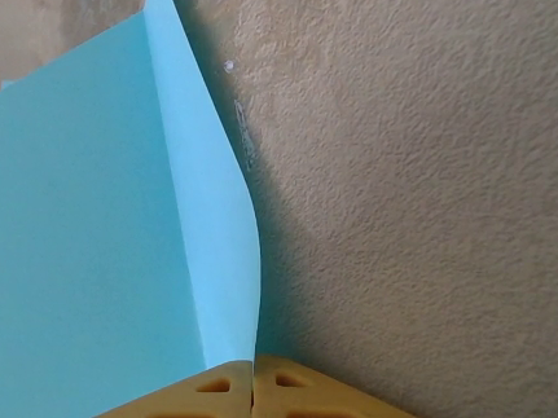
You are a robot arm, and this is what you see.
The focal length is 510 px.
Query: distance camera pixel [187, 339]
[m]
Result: Depth: 0.109 meters.
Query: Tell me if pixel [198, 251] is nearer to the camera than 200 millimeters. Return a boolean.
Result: true
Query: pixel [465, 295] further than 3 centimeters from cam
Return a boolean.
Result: true
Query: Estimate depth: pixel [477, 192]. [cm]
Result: Approximately 6.0 centimeters.
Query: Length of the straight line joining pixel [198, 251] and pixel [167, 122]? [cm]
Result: roughly 2.6 centimeters
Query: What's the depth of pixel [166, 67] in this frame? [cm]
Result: 9.5 centimeters, roughly.
